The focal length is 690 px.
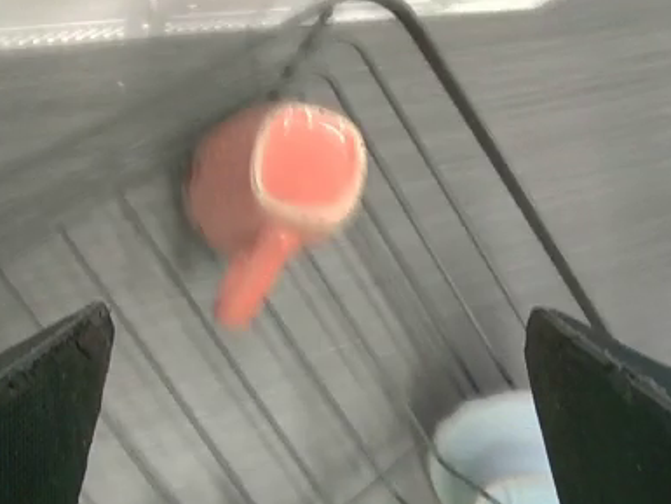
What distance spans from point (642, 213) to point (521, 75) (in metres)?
0.124

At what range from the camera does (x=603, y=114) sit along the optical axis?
437mm

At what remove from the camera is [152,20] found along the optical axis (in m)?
0.313

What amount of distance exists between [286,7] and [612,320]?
0.906ft

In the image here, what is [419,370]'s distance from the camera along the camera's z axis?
0.383 meters

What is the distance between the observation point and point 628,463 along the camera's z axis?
10.2cm

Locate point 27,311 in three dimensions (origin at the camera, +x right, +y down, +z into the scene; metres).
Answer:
(-0.141, 0.027, 0.314)

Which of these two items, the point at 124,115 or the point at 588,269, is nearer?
the point at 124,115

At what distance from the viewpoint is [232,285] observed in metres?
0.270

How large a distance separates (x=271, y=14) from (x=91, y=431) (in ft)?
0.831

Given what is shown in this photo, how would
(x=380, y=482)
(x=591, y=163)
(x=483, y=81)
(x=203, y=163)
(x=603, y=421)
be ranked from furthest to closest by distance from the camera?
(x=591, y=163)
(x=483, y=81)
(x=380, y=482)
(x=203, y=163)
(x=603, y=421)

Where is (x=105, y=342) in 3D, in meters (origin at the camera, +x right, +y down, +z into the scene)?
(-0.049, 0.019, 0.148)

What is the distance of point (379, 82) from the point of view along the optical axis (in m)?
0.381

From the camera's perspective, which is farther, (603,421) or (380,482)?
(380,482)

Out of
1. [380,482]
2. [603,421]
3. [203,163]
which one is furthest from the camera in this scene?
[380,482]

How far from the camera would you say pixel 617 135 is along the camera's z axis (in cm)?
44.0

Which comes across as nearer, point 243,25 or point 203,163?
point 203,163

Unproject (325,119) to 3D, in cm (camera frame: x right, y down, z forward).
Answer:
(-0.4, -4.8, 24.8)

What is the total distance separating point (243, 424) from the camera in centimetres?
34.7

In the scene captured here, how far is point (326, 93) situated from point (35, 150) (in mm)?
150

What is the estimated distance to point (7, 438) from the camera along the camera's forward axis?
0.101 metres

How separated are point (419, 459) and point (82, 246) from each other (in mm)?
211

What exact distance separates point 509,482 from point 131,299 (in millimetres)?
197
